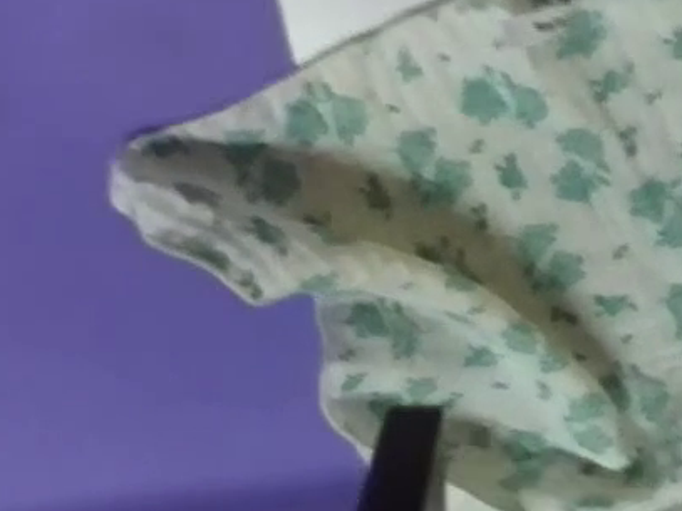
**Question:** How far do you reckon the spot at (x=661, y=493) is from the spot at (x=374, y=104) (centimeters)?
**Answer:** I'd say 15.4 centimeters.

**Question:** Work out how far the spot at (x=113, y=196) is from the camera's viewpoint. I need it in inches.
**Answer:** About 15.0 inches from the camera.

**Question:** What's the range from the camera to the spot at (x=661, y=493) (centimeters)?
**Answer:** That's 38.5 centimeters.

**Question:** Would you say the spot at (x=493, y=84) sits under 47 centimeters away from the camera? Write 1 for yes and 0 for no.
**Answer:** 1

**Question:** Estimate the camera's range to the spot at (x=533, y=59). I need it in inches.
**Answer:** Depth: 14.3 inches.

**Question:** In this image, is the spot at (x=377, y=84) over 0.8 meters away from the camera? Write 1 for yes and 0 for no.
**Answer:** 0

